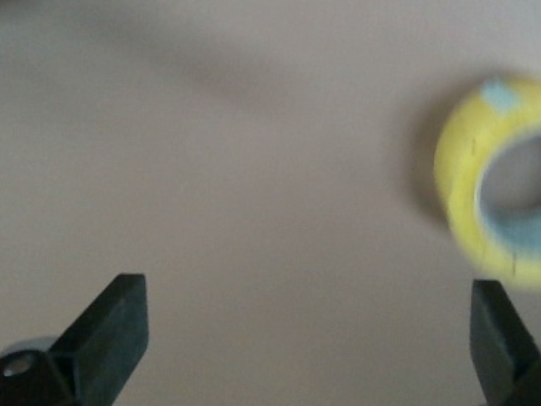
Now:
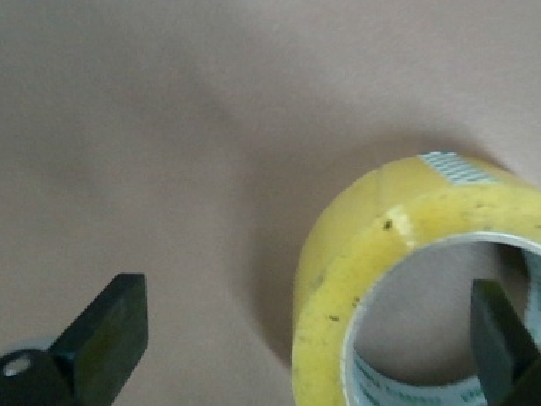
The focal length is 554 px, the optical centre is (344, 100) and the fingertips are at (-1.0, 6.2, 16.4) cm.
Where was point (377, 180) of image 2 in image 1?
[462, 120]
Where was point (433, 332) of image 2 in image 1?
[528, 179]
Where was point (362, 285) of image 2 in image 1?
[473, 177]
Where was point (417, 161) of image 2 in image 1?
[480, 102]
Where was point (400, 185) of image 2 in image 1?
[474, 118]
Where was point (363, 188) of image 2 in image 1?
[456, 126]
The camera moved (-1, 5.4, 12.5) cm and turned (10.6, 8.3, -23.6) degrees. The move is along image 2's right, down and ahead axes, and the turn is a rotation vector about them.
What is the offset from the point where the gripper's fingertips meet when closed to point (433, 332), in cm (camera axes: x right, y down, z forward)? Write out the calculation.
Match in image 1: (528, 179)
Lens distortion: small
With the camera's turn undone = (528, 179) rotated by (-10.6, -8.3, 23.6) degrees = (383, 334)
Parallax in x = 383 − 433 = -50 px
Pixels from centre = 383 − 344 = 39 px
Depth = (focal length × move right − pixels from centre × move ahead) / parallax = (554 × (-1) − 39 × 12.5) / (-50) = (-554 − 487.5) / (-50) = -1041.5 / (-50) = 20.8 cm
Right of the camera = (x − centre x) × depth / focal length = (433 − 344) × 20.8 / 554 = 3.3 cm
Down from the camera = (y − centre y) × depth / focal length = (332 − 100) × 20.8 / 554 = 8.7 cm
Offset = (right, down, depth) − fingertips = (3.3, 8.7, 20.8) − (-1.0, 6.2, 16.4) = (4.3, 2.5, 4.4) cm
Between the fingers? no
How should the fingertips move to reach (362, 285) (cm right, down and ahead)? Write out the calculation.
Match in image 1: (473, 177)
Lens distortion: small
With the camera's turn undone = (473, 177) rotated by (-10.6, -8.3, 23.6) degrees = (333, 311)
Parallax in x = 333 − 362 = -29 px
Pixels from centre = 333 − 344 = -11 px
Depth = (focal length × move right − pixels from centre × move ahead) / parallax = (554 × (-1) − (-11) × 12.5) / (-29) = (-554 − (-137.5)) / (-29) = -416.5 / (-29) = 14.4 cm
Right of the camera = (x − centre x) × depth / focal length = (362 − 344) × 14.4 / 554 = 0.5 cm
Down from the camera = (y − centre y) × depth / focal length = (285 − 100) × 14.4 / 554 = 4.8 cm
Offset = (right, down, depth) − fingertips = (0.5, 4.8, 14.4) − (-1.0, 6.2, 16.4) = (1.5, -1.4, -2.0) cm
Between the fingers? maybe
